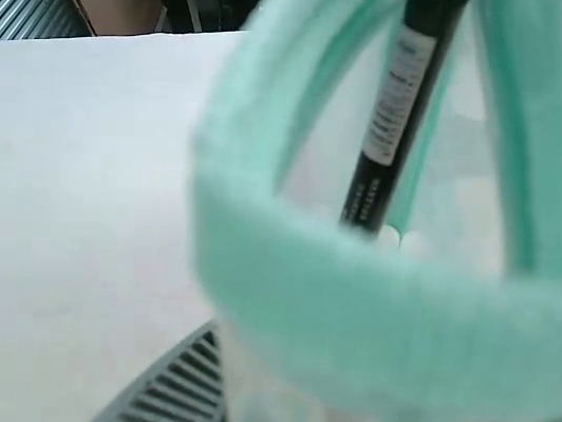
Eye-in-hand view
Estimate the distance from the camera to the point at column 107, row 365. Report lengths in mm. 260
Which is nearest the camera out of the point at column 13, row 287 and the point at column 54, row 395? point at column 54, row 395
Say how far the point at column 13, row 287 is from the point at column 118, row 280. Report lengths in mm. 68
Between the point at column 118, row 280 and the point at column 188, row 122, what's closest to the camera? point at column 118, row 280
From the camera, how far is the point at column 33, row 62, in mm? 478
